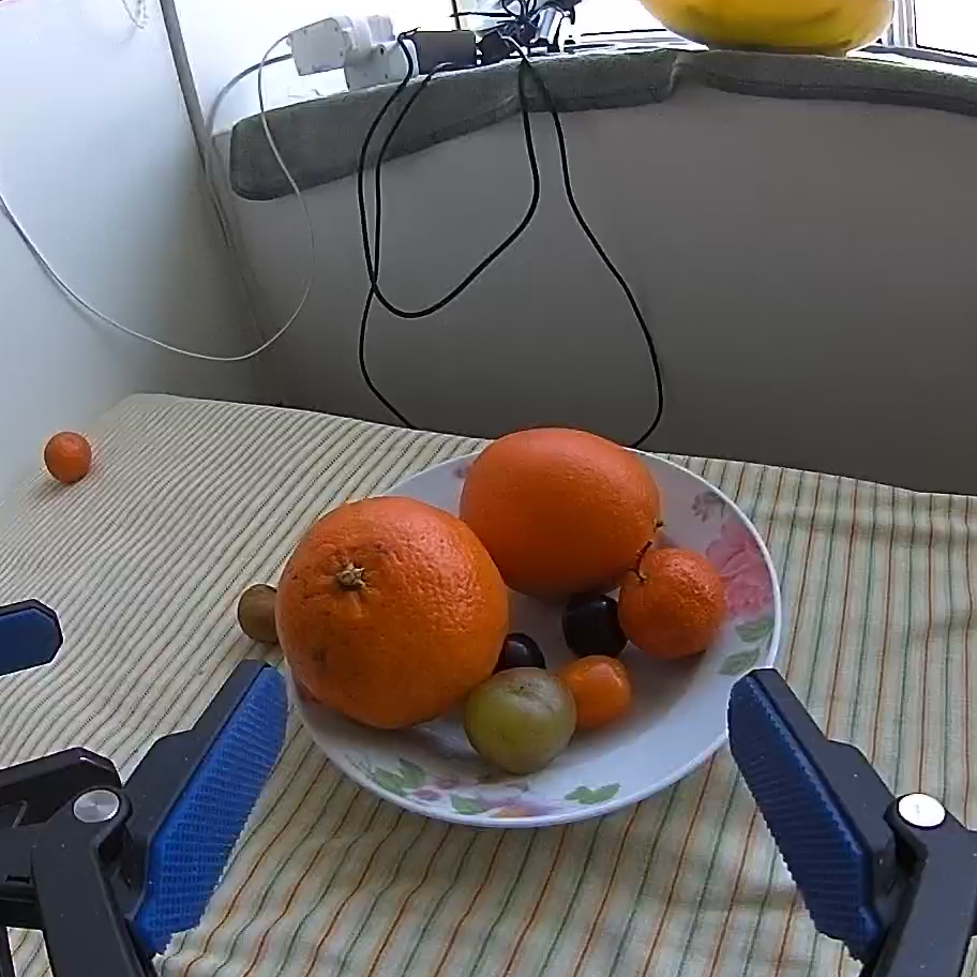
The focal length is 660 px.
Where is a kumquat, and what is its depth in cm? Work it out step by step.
Pixel: (598, 690)
Edges: (586, 656), (611, 725)
Size in the image = √((611 − 586)² + (725 − 656)²) = 73 px
Physical size ≈ 2.4 cm
Depth = focal length × physical size ÷ size in the image = 660 × 2.4 ÷ 73 = 21.7 cm
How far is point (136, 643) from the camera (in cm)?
28.2
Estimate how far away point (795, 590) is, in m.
0.247
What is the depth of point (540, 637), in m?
0.248
